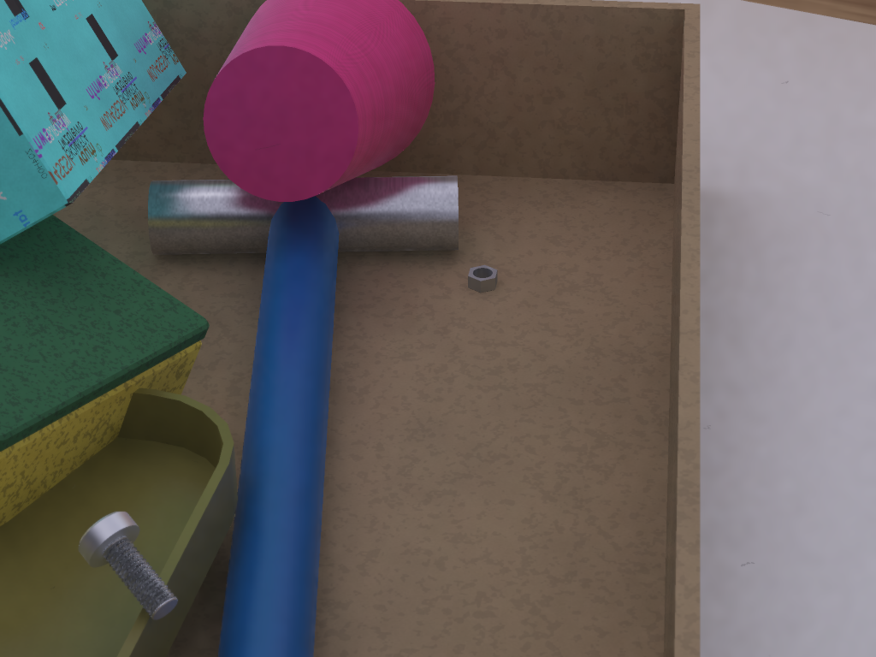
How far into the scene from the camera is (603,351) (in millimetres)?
662

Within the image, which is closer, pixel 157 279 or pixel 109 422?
pixel 109 422

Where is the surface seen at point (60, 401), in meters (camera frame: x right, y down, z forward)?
(-0.102, 0.020, 0.536)

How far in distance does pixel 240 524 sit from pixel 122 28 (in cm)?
21.6

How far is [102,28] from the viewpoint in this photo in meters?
0.67

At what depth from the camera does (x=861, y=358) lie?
662 millimetres

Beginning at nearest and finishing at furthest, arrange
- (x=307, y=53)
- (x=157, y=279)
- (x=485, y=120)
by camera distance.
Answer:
(x=307, y=53) < (x=157, y=279) < (x=485, y=120)

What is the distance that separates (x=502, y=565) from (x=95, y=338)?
0.13 m

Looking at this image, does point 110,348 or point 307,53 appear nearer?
point 110,348

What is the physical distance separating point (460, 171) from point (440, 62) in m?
0.05

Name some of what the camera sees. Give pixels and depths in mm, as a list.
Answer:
- nut (482,279): 692 mm
- cup (318,95): 648 mm

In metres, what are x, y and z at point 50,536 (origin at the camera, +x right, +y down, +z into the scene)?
(-0.106, 0.057, 0.541)

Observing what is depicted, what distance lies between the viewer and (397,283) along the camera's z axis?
701 mm

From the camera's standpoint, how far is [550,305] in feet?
2.25

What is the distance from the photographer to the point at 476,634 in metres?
0.54

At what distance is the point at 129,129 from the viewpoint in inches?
25.25

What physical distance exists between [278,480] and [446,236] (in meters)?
0.17

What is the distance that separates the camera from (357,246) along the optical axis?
0.71 metres
